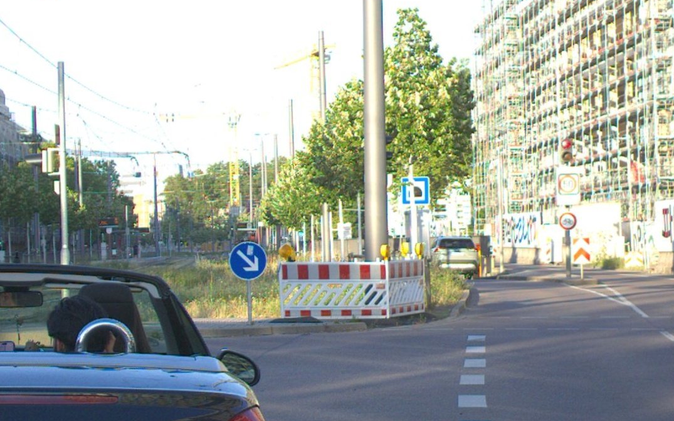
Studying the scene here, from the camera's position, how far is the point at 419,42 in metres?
41.6

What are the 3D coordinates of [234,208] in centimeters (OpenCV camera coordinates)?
(-160, -2, 3363)

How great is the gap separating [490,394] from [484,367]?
426 centimetres

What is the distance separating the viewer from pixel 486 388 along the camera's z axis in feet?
71.3

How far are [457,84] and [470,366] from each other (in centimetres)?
1629

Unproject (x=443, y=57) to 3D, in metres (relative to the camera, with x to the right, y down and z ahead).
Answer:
(2.05, -2.92, 41.44)

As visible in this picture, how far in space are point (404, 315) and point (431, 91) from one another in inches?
257

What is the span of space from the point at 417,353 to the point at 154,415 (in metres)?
22.2

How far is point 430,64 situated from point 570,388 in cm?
2007

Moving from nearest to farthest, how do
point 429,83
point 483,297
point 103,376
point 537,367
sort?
point 103,376
point 537,367
point 429,83
point 483,297

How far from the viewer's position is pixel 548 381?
22903 millimetres

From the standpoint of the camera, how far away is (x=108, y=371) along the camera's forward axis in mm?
7032

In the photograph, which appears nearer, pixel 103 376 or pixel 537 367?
pixel 103 376

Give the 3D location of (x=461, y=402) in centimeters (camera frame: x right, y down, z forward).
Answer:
(115, 177, 1995)

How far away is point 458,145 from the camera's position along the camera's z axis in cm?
4092

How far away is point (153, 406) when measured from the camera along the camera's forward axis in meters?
6.34

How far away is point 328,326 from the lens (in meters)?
34.4

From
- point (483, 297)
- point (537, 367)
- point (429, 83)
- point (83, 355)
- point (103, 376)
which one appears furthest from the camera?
point (483, 297)

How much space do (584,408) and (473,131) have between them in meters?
22.3

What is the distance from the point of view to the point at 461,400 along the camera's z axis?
2019 centimetres

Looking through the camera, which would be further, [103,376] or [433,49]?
[433,49]

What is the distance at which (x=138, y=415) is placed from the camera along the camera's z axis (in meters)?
6.32
